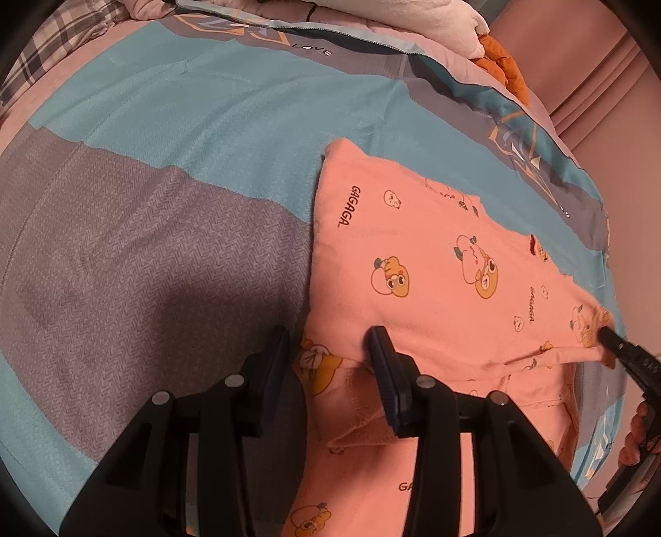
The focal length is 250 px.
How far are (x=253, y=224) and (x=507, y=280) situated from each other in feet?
0.62

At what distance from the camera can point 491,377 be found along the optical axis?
5.37 inches

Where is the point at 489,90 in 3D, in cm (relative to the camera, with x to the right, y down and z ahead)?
(29.0, -33.1, 30.9)

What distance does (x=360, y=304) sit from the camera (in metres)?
0.12

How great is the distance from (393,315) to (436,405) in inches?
2.31

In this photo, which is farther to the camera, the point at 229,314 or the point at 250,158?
the point at 250,158

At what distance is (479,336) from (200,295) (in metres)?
0.16

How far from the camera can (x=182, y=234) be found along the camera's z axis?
116 millimetres

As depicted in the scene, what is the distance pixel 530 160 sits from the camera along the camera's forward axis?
392mm

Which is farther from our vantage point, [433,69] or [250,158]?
[433,69]

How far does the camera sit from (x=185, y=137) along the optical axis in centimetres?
13.8

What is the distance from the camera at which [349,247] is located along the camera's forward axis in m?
0.13

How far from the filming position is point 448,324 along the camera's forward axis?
5.11 inches

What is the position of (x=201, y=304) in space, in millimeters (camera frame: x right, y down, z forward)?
(-61, 16, 107)

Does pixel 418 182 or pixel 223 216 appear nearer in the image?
pixel 223 216

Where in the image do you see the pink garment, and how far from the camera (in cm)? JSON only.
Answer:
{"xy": [434, 264], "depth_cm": 14.2}

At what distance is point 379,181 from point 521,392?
0.649 ft

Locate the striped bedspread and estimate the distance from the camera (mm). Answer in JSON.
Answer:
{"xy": [186, 136], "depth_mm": 138}

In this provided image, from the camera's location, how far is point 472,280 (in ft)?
0.49
